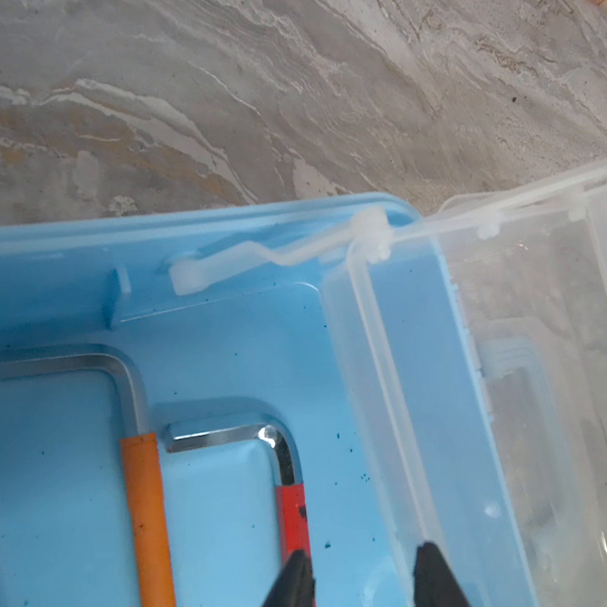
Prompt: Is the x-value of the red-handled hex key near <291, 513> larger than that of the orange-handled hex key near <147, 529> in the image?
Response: yes

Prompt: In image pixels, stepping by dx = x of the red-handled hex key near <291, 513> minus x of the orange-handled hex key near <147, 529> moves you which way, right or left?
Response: right

